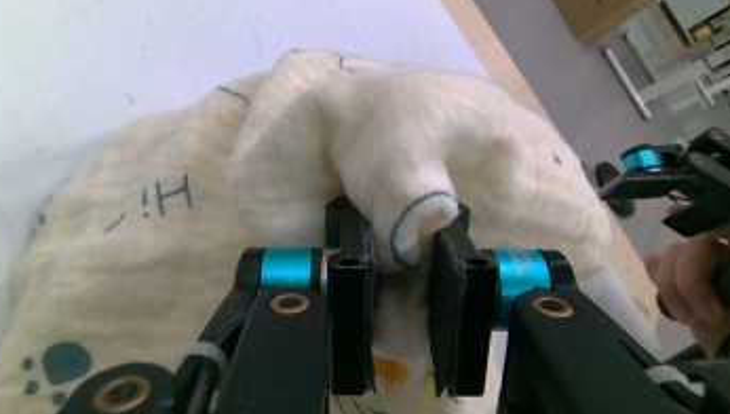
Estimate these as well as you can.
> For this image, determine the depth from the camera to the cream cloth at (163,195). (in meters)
~0.118 m
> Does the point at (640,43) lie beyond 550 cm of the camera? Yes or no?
No
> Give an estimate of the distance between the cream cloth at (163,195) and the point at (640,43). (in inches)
~171.3 in
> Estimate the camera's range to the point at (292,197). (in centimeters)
~10.6 cm
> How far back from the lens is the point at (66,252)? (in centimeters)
~11.1 cm
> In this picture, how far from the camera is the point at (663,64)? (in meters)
~3.606 m
